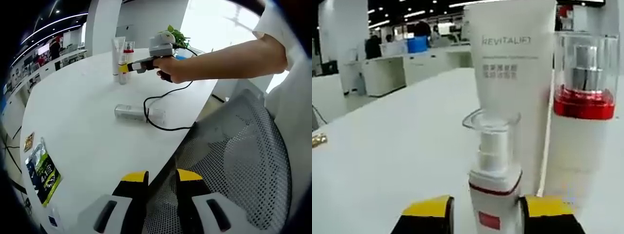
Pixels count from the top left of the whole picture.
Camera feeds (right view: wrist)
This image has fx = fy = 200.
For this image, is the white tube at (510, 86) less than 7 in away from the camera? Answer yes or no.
yes
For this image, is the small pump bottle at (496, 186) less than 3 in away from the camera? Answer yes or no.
no
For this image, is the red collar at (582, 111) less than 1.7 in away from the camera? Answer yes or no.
no
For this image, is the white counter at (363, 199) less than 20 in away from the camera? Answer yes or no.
yes
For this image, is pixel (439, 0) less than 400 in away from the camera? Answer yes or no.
yes
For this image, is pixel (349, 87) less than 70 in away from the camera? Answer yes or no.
no
